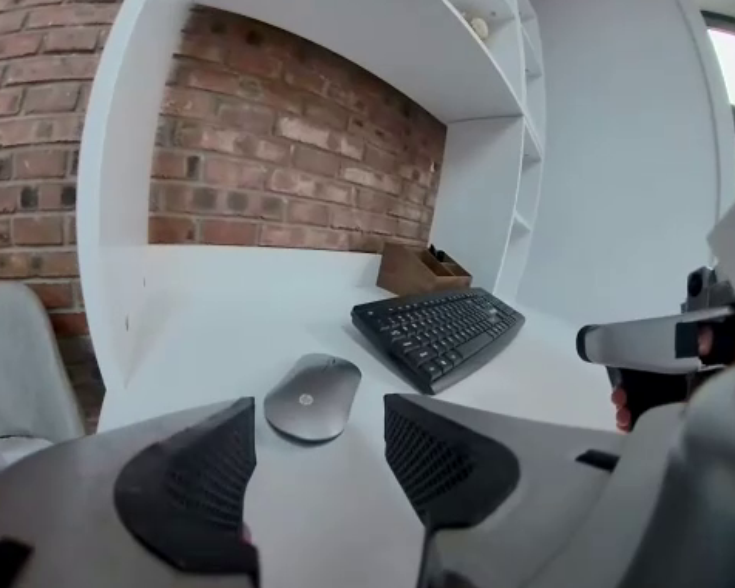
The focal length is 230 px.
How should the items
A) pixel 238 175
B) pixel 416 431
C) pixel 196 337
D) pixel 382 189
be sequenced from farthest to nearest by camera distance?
pixel 382 189, pixel 238 175, pixel 196 337, pixel 416 431

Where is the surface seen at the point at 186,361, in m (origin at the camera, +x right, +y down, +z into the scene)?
(-0.167, 0.067, 0.174)

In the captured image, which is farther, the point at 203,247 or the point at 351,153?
the point at 351,153

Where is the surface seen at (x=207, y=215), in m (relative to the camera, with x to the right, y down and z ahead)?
(-0.295, -0.149, 0.357)

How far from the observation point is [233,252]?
35.3 centimetres

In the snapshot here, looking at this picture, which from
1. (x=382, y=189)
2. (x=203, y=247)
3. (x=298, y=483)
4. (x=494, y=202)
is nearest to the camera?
(x=298, y=483)

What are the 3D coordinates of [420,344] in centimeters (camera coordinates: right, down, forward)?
(6.1, 5.8, 26.7)

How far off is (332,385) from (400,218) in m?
0.63

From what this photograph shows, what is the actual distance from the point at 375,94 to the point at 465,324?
0.60 metres

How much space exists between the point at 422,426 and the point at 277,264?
0.40 m

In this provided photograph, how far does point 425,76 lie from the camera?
0.40 meters

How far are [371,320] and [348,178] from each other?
417 millimetres

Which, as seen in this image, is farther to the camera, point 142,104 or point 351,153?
point 351,153

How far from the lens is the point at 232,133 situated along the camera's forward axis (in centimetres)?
33.2

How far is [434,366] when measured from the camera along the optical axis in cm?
23.8

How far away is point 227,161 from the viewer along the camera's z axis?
34.7cm

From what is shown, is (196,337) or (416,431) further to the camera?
(196,337)

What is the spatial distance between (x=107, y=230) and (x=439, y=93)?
2.222 feet

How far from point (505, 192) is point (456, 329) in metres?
0.42

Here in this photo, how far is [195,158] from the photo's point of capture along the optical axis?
12.01 inches

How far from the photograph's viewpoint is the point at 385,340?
255mm

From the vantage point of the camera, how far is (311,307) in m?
0.38

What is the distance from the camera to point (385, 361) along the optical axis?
26.8 cm
